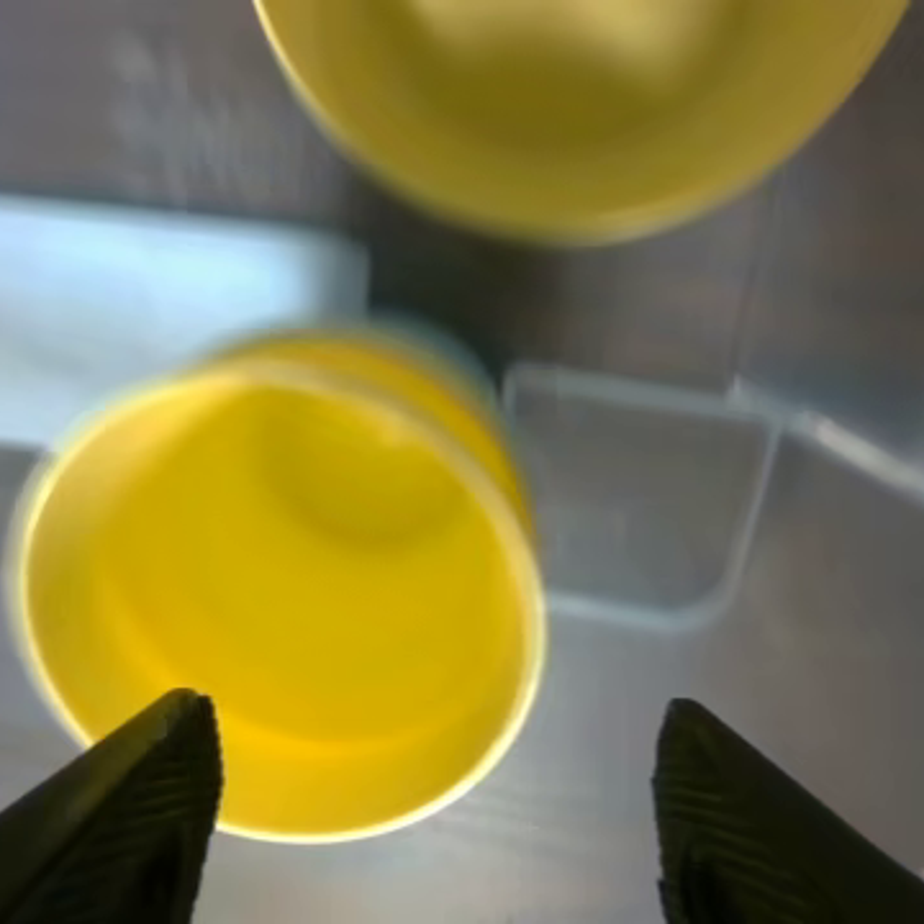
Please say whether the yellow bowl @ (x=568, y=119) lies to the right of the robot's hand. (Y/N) Y
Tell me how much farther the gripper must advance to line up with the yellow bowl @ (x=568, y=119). 14.7cm in the pointing direction.
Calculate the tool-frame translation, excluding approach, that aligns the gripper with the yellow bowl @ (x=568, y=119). Move 3.4cm to the right and 6.2cm up.
